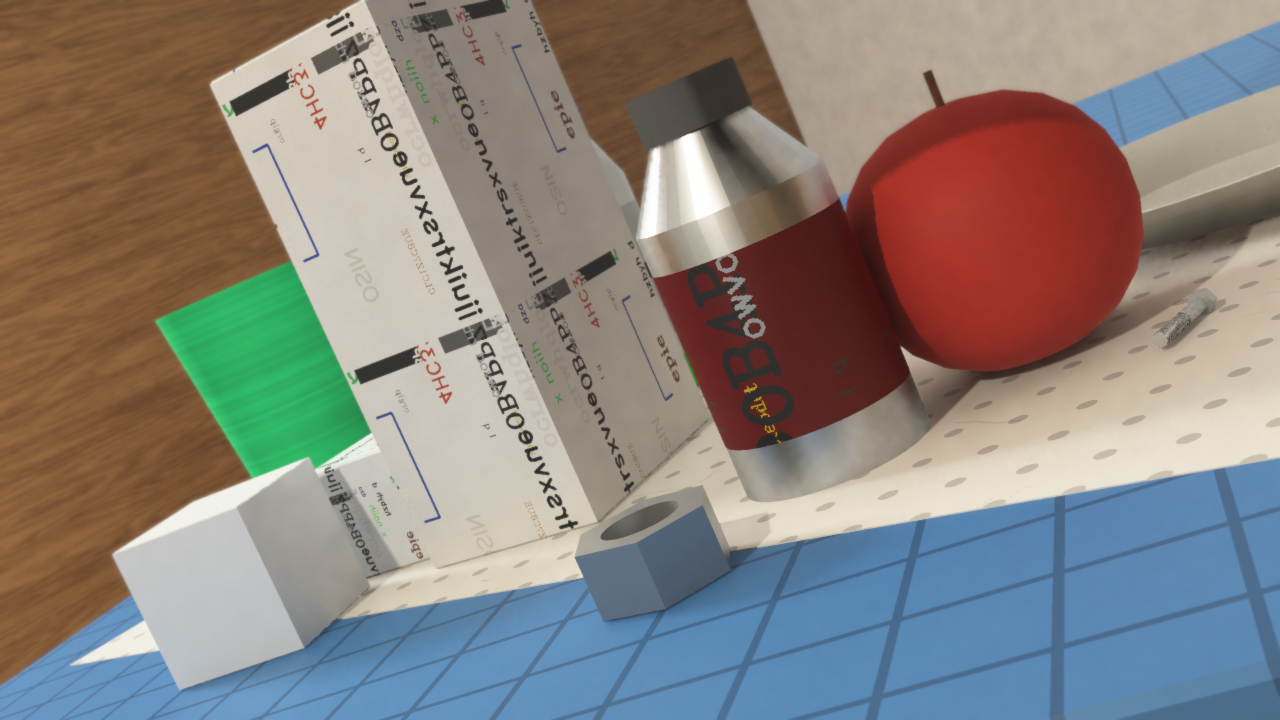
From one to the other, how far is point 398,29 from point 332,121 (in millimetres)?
33

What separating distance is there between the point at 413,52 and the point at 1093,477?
0.763 feet

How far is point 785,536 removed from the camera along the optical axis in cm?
35.8

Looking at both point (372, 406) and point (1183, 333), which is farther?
point (372, 406)

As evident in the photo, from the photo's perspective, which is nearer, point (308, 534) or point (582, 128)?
point (308, 534)

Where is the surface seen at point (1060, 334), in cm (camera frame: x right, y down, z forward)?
(10.9, -0.7, 39.4)

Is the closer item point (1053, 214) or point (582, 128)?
point (1053, 214)

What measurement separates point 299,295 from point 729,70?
10.72 inches

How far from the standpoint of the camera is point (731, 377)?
1.257 ft

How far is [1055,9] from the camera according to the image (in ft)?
13.274

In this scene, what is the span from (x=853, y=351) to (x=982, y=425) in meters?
0.037

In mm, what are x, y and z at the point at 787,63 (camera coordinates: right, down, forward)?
(459, -922, 4729)

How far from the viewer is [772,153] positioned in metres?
0.377

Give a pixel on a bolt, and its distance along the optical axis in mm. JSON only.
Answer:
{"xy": [1181, 321], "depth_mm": 378}

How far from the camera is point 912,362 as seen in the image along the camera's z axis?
0.479m

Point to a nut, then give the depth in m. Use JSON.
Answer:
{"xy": [653, 554], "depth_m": 0.341}

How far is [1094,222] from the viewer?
0.383m

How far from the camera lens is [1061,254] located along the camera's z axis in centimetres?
38.0

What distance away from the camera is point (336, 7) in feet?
12.400
